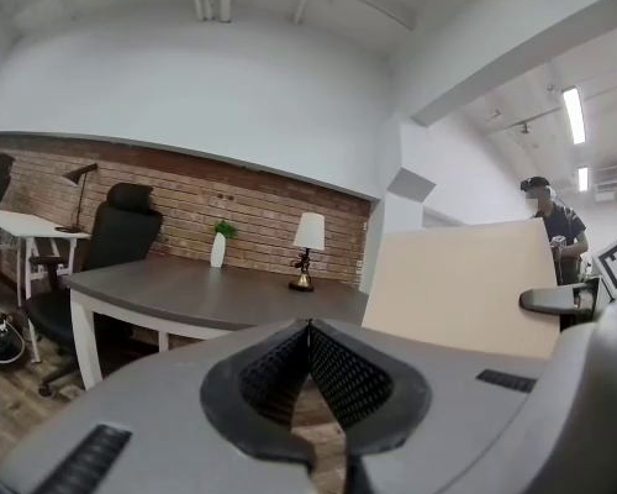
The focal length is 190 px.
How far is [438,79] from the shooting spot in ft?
2.963

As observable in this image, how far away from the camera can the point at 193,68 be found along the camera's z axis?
2.994ft

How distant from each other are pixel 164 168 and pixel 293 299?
123.9cm

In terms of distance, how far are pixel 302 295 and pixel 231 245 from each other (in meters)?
0.653

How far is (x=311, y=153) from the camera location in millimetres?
1226

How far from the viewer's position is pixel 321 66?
1224 millimetres

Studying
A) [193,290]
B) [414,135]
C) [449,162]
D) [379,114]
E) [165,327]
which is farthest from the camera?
[449,162]

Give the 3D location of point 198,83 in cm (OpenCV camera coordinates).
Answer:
(-83.0, -118.2, 94.5)

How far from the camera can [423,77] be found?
1.035 meters

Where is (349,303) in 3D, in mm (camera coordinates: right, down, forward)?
(193, 267, 862)

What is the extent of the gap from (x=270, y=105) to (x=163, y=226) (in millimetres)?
1152

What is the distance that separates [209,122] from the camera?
100.6 centimetres

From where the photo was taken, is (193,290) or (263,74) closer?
(193,290)

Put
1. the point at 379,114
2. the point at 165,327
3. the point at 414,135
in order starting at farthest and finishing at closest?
the point at 379,114
the point at 414,135
the point at 165,327

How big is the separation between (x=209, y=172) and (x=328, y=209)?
3.039 feet

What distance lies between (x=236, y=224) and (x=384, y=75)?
214.5 centimetres

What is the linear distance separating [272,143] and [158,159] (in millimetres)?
839

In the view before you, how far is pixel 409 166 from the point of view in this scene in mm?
1211

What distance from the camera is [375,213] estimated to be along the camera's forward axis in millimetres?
1455

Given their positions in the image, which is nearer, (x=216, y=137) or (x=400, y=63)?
(x=216, y=137)

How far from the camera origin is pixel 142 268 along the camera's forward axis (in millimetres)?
666

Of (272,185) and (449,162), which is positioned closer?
(272,185)

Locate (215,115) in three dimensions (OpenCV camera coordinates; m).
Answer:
(-0.649, -0.888, 1.013)
